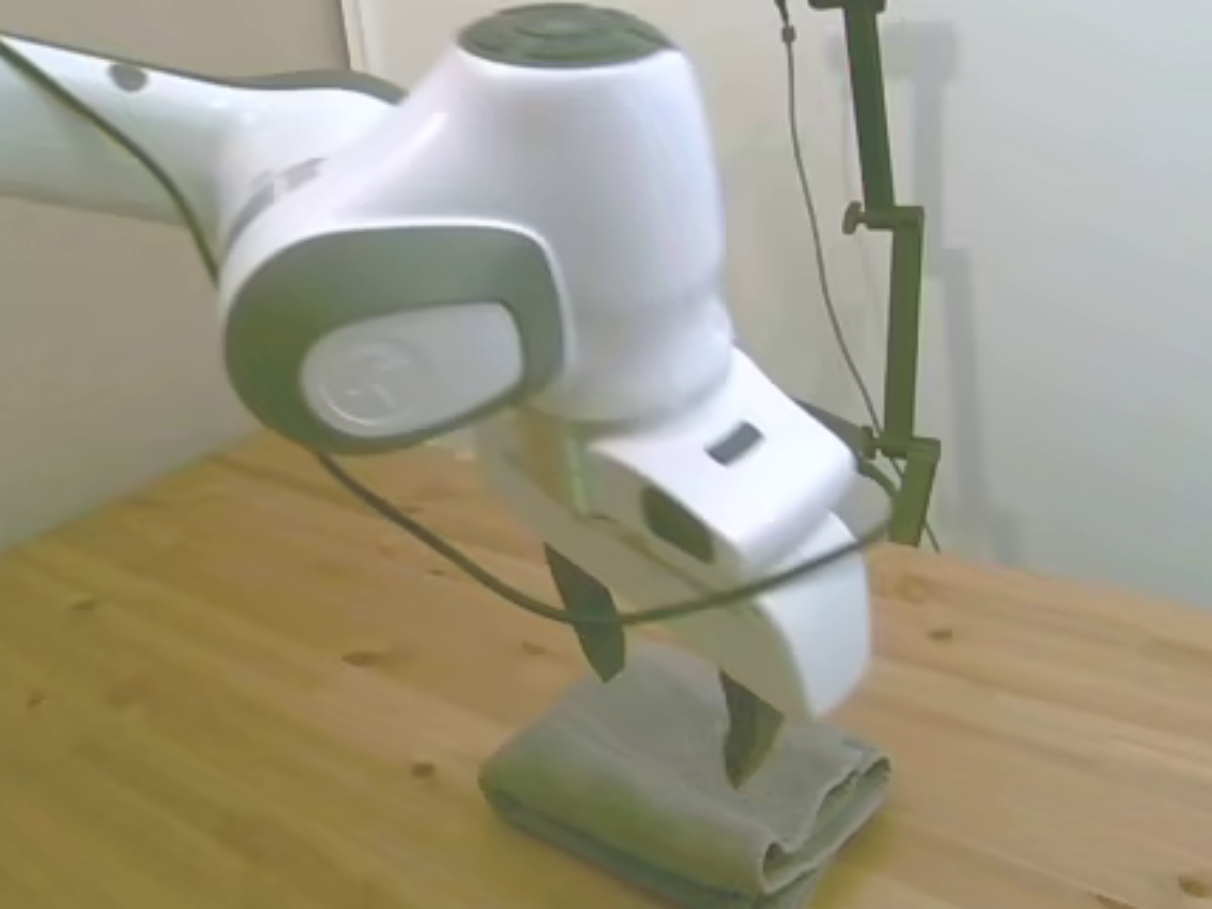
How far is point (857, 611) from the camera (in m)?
0.39
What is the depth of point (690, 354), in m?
0.38
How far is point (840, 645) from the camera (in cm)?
38.7
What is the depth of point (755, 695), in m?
0.44
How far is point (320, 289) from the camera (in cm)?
33.6
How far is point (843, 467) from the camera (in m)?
0.38
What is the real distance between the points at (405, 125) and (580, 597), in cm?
27.5
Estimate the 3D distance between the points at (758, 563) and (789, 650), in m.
0.04
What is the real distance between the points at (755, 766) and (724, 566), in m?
0.17
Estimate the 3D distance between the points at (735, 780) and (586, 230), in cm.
28.9
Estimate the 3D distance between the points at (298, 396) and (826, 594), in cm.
19.4
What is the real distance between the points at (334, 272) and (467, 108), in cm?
6.6
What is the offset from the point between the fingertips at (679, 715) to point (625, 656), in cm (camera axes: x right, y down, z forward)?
-2.1, -1.9, 2.9
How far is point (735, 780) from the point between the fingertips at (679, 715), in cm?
4.6
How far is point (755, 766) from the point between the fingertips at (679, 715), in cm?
5.2
